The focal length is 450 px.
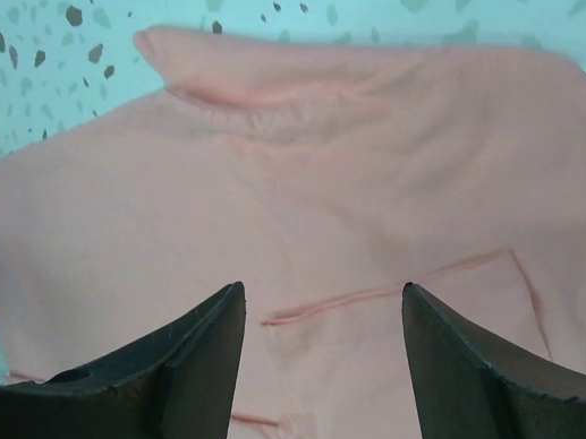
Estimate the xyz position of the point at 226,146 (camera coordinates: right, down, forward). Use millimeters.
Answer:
(-47, -52, 326)

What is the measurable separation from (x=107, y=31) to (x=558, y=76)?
32.9 cm

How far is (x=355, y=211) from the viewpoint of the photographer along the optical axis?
280 mm

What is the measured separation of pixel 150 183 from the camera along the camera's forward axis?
1.225ft

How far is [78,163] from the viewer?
417mm

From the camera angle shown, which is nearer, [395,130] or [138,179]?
[395,130]

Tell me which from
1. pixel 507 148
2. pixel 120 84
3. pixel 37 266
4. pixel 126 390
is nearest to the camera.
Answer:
pixel 126 390

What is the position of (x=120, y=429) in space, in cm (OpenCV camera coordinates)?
(-2.4, 2.9, 6.1)

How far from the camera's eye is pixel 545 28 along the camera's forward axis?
8.31 inches

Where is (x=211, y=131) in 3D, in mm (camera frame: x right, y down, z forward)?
(-58, -63, 331)

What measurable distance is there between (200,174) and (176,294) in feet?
0.35

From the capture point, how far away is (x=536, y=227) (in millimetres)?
226

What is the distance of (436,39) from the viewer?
23.9 centimetres

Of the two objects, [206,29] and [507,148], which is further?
[206,29]

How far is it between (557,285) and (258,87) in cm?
21.8

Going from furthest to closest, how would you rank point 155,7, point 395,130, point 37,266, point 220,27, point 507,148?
point 37,266, point 155,7, point 220,27, point 395,130, point 507,148

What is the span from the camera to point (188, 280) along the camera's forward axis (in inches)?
14.51

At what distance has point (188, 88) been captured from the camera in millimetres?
335

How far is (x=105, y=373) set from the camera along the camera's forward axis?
0.247 ft

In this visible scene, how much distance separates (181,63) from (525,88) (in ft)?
0.76

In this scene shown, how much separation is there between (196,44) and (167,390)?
0.29m

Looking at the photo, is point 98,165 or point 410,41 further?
point 98,165

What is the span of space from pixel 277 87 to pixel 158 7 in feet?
0.39
